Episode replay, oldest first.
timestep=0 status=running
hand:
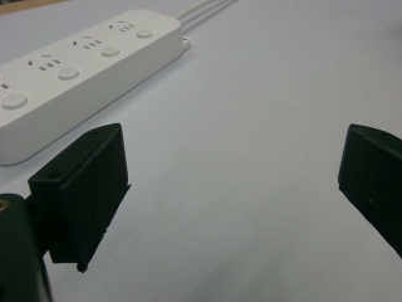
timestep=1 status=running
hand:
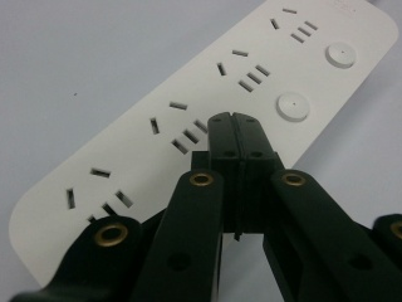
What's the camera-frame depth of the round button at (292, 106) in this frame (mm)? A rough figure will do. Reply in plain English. Its depth is about 119mm.
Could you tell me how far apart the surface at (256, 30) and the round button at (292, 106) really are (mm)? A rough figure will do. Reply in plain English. approx 47mm
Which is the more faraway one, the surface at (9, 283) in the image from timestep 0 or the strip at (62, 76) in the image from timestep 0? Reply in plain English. It would be the strip at (62, 76) in the image from timestep 0.
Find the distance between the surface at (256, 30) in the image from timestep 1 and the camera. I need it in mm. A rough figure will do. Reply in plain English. It's 138mm away.
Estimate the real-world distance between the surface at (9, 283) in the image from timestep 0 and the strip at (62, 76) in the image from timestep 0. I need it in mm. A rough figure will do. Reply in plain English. About 185mm apart.
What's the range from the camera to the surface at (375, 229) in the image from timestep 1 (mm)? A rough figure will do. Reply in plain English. That's 61mm.
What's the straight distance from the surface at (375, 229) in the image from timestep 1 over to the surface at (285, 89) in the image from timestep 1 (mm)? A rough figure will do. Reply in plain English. It's about 78mm.
